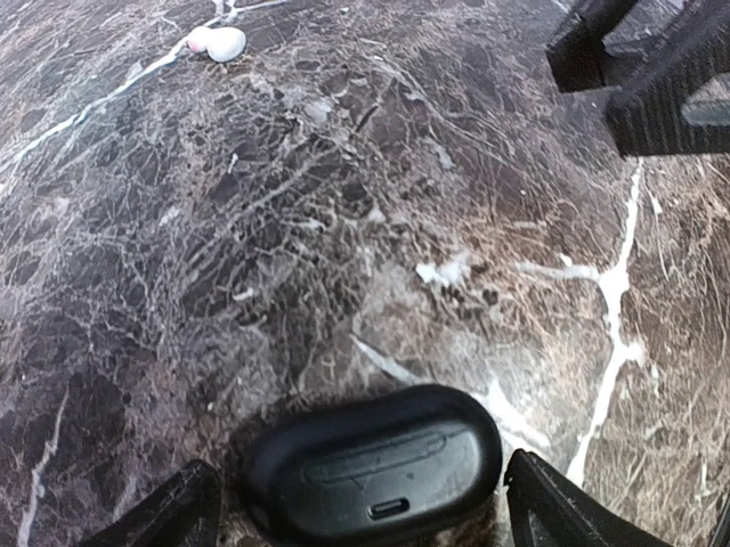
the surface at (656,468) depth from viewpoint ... 4.0 in
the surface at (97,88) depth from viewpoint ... 5.6 in
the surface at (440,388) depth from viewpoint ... 3.7 in
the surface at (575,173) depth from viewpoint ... 5.6 in
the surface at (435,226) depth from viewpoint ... 5.1 in
